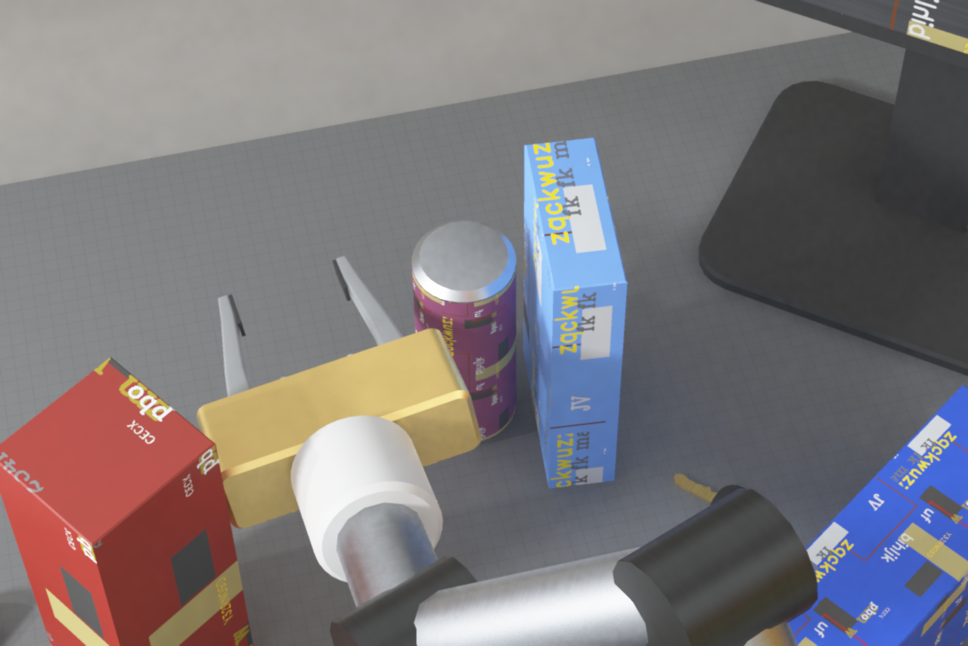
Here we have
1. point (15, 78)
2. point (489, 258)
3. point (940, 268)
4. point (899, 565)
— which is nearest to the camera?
point (899, 565)

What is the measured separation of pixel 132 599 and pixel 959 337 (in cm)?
50.2

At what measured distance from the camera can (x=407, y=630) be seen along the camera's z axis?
94.3 centimetres

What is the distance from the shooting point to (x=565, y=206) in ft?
3.668

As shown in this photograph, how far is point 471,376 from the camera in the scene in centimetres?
119.0

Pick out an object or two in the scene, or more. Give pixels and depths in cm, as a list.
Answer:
- box (572, 311): 110.2 cm

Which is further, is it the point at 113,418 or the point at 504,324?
the point at 504,324

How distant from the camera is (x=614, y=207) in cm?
134.4

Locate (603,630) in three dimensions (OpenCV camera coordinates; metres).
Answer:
(0.046, 0.118, 0.879)

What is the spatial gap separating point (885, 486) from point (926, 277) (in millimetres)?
226

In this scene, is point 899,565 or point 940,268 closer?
point 899,565

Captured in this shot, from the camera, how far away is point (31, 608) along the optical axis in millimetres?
1186

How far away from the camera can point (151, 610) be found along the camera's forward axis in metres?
1.048

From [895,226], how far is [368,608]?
0.497m

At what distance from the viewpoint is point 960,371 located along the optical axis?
1.266m

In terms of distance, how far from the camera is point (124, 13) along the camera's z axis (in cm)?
138.9

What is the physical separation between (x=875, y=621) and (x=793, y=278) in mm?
287

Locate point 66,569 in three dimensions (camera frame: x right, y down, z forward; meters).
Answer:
(-0.188, 0.111, 1.029)
